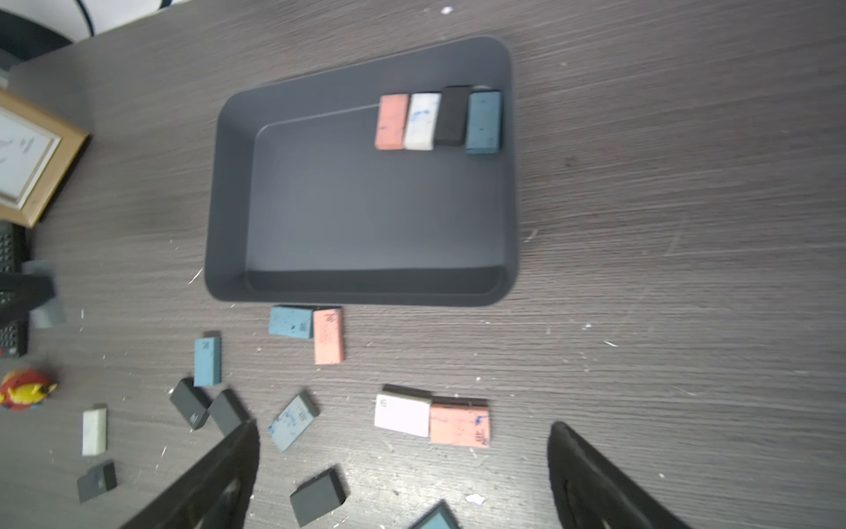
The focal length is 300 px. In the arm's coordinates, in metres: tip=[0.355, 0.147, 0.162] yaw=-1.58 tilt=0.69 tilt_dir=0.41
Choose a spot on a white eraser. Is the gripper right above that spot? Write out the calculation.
White eraser: at (402, 415)
Where the gripper would land: (472, 365)
Gap right in the picture ≈ -0.055 m
Gap up in the picture ≈ -0.038 m
Picture right, in the arm's axes = (cos(yaw), sin(yaw)) = (cos(-1.58), sin(-1.58)) = (-0.009, -1.000)
Picture up, in the arm's axes = (-sin(yaw), cos(yaw)) = (1.000, -0.009)
Move = gap right × picture right + gap up × picture up = -0.055 × (-0.009, -1.000) + (-0.038) × (1.000, -0.009) = (-0.038, 0.055) m
Target = tip + move = (0.355, 0.147) + (-0.038, 0.055) = (0.317, 0.202) m
Length of the move = √((-0.038)² + 0.055²) = 0.067 m
Lined up (within 0.02 m)? 0.067 ≥ 0.02, so no
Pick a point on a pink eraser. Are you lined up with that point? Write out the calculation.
Pink eraser: at (328, 337)
Where the gripper would land: (472, 365)
Gap right in the picture ≈ -0.123 m
Gap up in the picture ≈ 0.018 m
Picture right, in the arm's axes = (cos(yaw), sin(yaw)) = (cos(-1.58), sin(-1.58)) = (-0.009, -1.000)
Picture up, in the arm's axes = (-sin(yaw), cos(yaw)) = (1.000, -0.009)
Move = gap right × picture right + gap up × picture up = -0.123 × (-0.009, -1.000) + 0.018 × (1.000, -0.009) = (0.019, 0.123) m
Target = tip + move = (0.355, 0.147) + (0.019, 0.123) = (0.374, 0.270) m
Length of the move = √(0.019² + 0.123²) = 0.124 m
Lined up (within 0.02 m)? 0.124 ≥ 0.02, so no
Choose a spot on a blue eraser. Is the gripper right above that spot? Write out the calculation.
Blue eraser: at (291, 321)
Where the gripper would land: (472, 365)
Gap right in the picture ≈ -0.163 m
Gap up in the picture ≈ 0.029 m
Picture right, in the arm's axes = (cos(yaw), sin(yaw)) = (cos(-1.58), sin(-1.58)) = (-0.009, -1.000)
Picture up, in the arm's axes = (-sin(yaw), cos(yaw)) = (1.000, -0.009)
Move = gap right × picture right + gap up × picture up = -0.163 × (-0.009, -1.000) + 0.029 × (1.000, -0.009) = (0.030, 0.163) m
Target = tip + move = (0.355, 0.147) + (0.030, 0.163) = (0.385, 0.310) m
Length of the move = √(0.030² + 0.163²) = 0.166 m
Lined up (within 0.02 m)? 0.166 ≥ 0.02, so no
